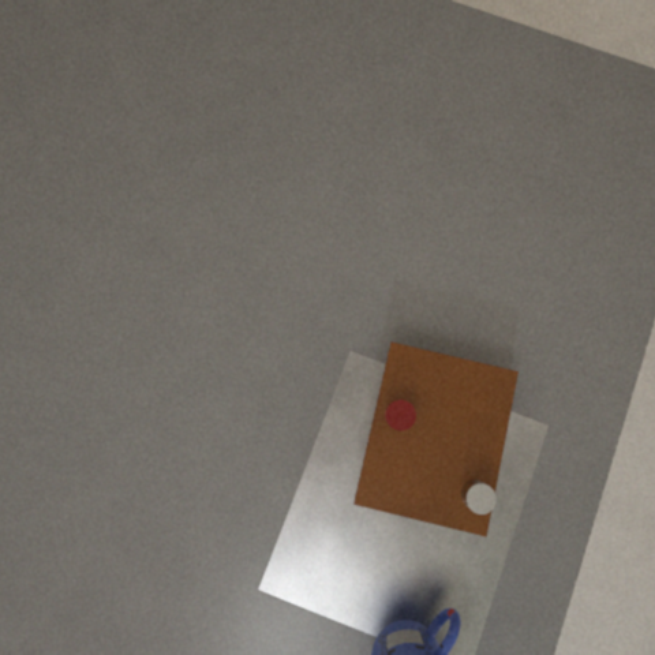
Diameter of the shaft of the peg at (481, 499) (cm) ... 2.8
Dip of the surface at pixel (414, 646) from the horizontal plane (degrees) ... 89
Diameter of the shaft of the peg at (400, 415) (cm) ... 3.1
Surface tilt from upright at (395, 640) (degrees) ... 2
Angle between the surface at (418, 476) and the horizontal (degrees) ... 0
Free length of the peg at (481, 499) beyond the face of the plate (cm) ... 3.2
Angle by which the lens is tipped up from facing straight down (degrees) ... 10
